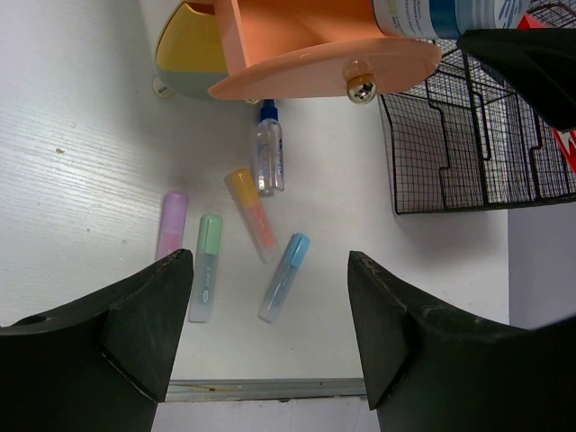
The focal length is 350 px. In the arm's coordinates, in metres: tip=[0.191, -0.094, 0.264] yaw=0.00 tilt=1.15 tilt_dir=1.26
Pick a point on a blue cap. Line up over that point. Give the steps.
Blue cap: pixel (269, 112)
Spot straight below the gripper: (135, 269)
Offset right in the image ~ 0.140 m
Offset up in the image ~ 0.197 m
Image right, in the arm's axes = (cos(yaw), sin(yaw)) = (cos(0.00), sin(0.00)) = (1.000, 0.000)
Image up, in the arm's axes = (-sin(yaw), cos(yaw)) = (0.000, 1.000)
Move = offset right * image right + offset up * image up = 0.140 * (1.000, 0.000) + 0.197 * (0.000, 1.000) = (0.140, 0.197) m
Target = tip + move = (0.191, -0.094) + (0.140, 0.197) = (0.331, 0.103) m
Distance to move = sqrt(0.140**2 + 0.197**2) = 0.242 m
Lined up already (within 0.02 m)? 0.242 >= 0.02, so no
